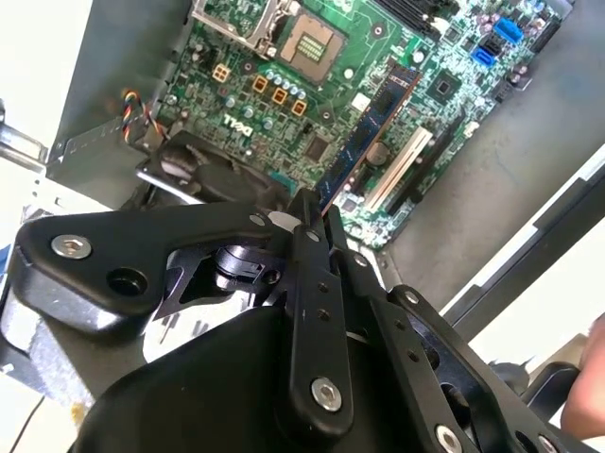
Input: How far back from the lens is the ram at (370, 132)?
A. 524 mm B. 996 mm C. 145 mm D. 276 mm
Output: C
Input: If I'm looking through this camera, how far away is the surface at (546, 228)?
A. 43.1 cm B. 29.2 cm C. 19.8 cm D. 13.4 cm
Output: C
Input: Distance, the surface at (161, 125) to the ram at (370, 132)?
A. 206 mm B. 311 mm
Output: A
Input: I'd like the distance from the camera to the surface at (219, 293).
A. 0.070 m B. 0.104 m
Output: B
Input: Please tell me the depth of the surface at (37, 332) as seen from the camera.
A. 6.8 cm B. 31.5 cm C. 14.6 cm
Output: A
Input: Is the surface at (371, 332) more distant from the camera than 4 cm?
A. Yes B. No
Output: A
